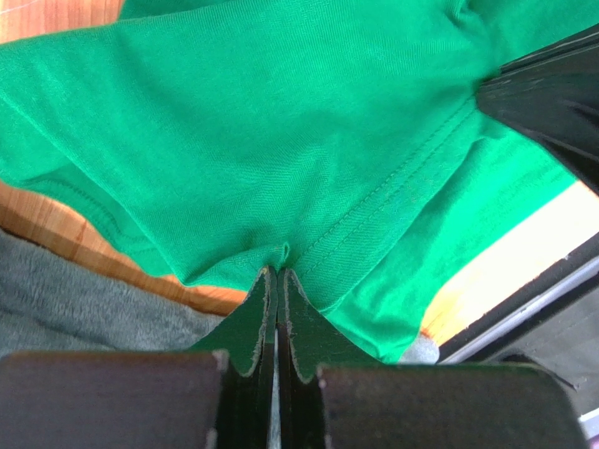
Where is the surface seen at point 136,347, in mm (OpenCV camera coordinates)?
(-86, 65, 208)

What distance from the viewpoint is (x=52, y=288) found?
0.649ft

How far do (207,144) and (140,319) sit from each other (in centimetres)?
11.6

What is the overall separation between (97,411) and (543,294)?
1.038 feet

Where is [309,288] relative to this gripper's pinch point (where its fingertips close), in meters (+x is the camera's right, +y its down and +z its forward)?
(0.012, 0.004, 0.006)

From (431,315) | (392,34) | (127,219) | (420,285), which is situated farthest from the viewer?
(431,315)

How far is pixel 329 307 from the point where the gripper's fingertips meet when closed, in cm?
2.4

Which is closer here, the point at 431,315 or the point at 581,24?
the point at 581,24

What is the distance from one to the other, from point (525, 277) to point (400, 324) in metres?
0.092

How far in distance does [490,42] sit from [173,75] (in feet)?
0.407

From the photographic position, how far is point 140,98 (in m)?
0.146

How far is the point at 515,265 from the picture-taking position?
10.12 inches

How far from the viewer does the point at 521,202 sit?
0.221 meters

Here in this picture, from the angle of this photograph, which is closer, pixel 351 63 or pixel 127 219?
pixel 351 63

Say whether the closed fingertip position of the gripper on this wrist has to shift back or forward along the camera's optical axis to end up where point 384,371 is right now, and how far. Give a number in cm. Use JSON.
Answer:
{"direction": "back", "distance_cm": 11.6}

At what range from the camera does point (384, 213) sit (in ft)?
0.533

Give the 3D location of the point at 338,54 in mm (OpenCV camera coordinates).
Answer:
(14, -64, 153)

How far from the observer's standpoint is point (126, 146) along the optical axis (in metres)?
0.152

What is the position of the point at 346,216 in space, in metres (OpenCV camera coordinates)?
(0.018, -0.003, 0.161)

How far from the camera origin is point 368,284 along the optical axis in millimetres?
229

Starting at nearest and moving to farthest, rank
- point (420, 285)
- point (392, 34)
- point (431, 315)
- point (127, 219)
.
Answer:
point (392, 34) → point (127, 219) → point (420, 285) → point (431, 315)

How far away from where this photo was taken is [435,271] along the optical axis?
0.238m

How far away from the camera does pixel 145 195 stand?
16.0 centimetres

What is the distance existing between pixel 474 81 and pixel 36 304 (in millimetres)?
220

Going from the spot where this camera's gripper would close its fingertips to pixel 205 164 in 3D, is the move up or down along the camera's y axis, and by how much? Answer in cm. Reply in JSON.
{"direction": "up", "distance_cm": 4.4}

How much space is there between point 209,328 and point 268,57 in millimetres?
155
